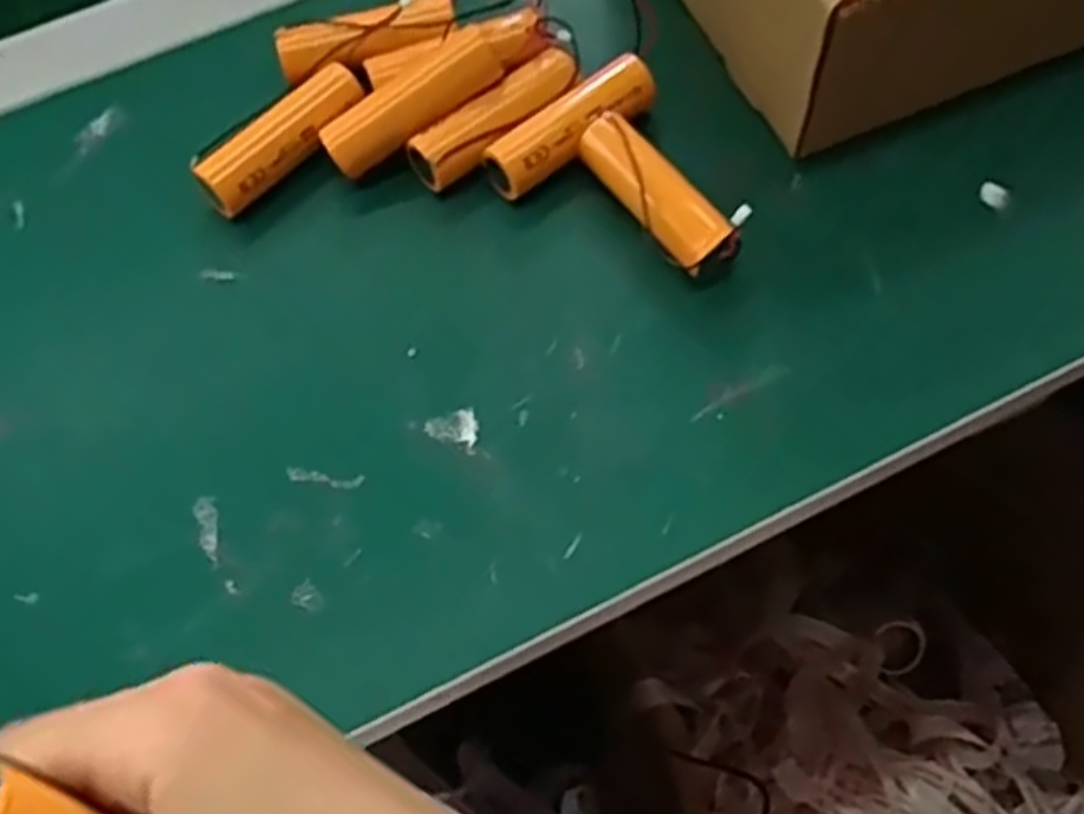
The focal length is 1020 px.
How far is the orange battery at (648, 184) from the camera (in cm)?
37.7
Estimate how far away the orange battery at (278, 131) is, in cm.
39.1
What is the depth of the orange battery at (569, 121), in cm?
39.2
